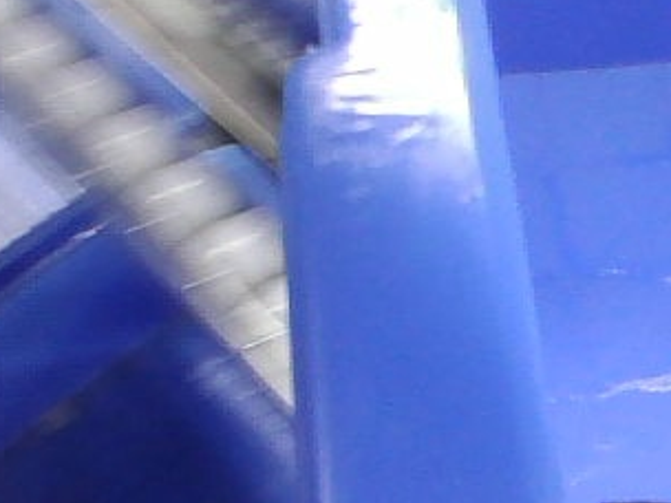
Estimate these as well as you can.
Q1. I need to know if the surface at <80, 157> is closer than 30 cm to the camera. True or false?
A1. False

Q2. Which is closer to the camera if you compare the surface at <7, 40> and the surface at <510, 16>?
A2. The surface at <510, 16>

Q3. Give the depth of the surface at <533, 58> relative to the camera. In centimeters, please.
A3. ~30.5 cm

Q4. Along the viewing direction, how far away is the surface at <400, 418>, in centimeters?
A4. ~10.1 cm

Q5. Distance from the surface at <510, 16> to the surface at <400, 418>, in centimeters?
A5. ~20.3 cm

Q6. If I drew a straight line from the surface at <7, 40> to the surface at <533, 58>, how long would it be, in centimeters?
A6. ~28.9 cm

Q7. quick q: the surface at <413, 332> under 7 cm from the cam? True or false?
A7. False

